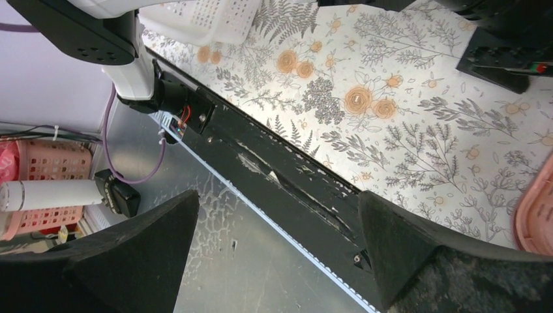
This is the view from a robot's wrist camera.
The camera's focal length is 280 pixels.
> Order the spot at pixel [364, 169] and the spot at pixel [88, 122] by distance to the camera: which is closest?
spot at pixel [364, 169]
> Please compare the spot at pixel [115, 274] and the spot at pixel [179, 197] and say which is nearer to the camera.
spot at pixel [115, 274]
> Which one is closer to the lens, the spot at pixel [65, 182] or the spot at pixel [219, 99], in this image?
spot at pixel [219, 99]
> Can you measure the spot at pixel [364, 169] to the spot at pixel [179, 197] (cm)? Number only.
32.2
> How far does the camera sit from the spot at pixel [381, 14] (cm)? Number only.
39.8
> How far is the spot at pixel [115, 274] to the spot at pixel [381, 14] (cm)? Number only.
44.3
